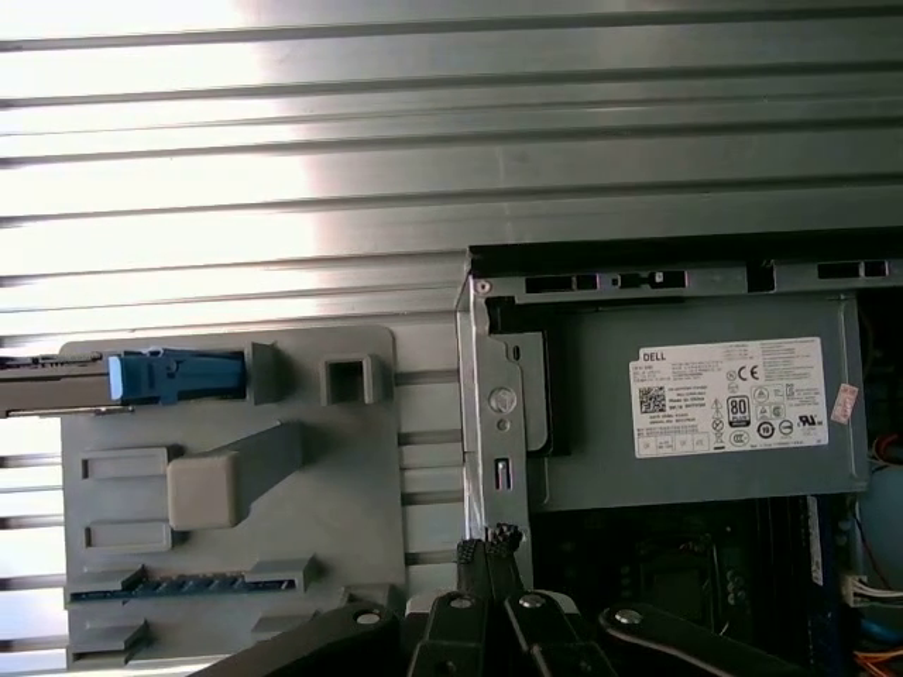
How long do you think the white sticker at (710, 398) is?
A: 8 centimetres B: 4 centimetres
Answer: A
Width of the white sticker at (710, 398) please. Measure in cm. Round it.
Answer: 4 centimetres.
